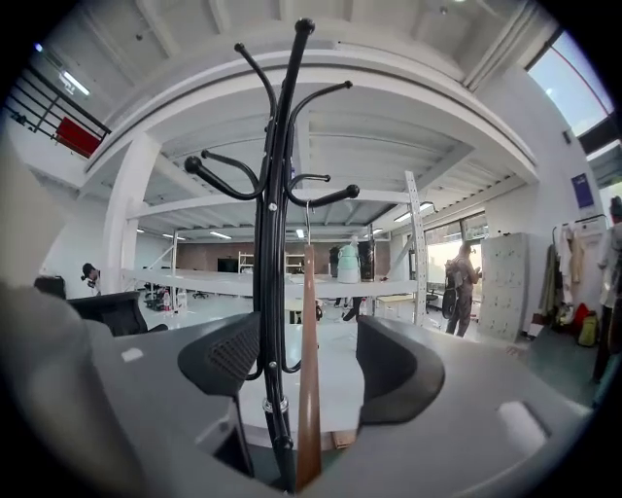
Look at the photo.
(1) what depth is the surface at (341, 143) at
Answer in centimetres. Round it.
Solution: 149 centimetres or so.
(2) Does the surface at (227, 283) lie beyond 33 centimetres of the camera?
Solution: yes
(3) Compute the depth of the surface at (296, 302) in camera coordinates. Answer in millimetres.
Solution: Its depth is about 2719 millimetres.
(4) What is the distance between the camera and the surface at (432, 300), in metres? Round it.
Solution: 3.28 metres.
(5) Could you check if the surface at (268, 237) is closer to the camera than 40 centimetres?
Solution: yes
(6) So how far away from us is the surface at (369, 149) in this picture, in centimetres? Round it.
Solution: 154 centimetres from the camera.
